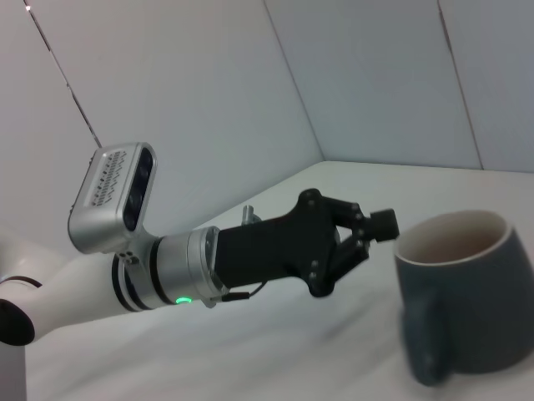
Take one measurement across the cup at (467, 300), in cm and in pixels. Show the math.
Real span ≈ 11.2 cm
Endpoints: (457, 211), (476, 374)
Apparent span = √((476 - 457)² + (374 - 211)²) = 164 px
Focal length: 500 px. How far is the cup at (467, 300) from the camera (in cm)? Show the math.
Depth = focal length · real span / apparent span = 500 · 11.2 / 164 = 34.1 cm
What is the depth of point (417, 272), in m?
0.33
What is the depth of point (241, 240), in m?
0.41
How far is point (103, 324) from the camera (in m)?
0.66
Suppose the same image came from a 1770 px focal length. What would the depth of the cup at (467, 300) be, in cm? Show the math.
Depth = focal length · real span / apparent span = 1770 · 11.2 / 164 = 120.9 cm
